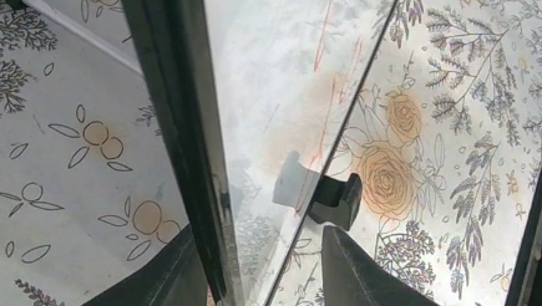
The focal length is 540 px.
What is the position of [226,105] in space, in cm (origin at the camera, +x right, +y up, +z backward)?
(-0.7, 0.7, -8.0)

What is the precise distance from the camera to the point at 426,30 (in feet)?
1.062

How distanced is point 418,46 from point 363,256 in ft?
0.742

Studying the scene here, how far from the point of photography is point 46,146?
0.188 meters

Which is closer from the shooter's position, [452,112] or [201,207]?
[201,207]

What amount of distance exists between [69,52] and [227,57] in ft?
0.481

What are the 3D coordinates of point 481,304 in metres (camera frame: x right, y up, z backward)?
(0.116, -0.083, -0.290)

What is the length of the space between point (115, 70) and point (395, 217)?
0.152 m

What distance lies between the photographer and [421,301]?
9.1cm

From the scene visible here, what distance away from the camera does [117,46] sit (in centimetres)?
21.2

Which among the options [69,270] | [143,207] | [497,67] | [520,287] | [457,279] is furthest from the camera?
[497,67]

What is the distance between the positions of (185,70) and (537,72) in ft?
1.252

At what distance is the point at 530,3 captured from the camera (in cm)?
40.2

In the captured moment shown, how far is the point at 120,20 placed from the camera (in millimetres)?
215

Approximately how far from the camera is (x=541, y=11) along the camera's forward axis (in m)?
0.408

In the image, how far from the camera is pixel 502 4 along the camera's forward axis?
38.0 centimetres

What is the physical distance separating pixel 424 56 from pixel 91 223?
215 millimetres

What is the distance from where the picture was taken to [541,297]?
0.319m

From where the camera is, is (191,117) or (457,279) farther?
(457,279)

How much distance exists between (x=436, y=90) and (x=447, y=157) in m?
0.041

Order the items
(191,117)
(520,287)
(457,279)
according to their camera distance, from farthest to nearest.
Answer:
(520,287) > (457,279) > (191,117)

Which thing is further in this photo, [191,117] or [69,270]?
[69,270]

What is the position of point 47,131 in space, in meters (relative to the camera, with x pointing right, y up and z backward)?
(-0.079, 0.008, -0.189)
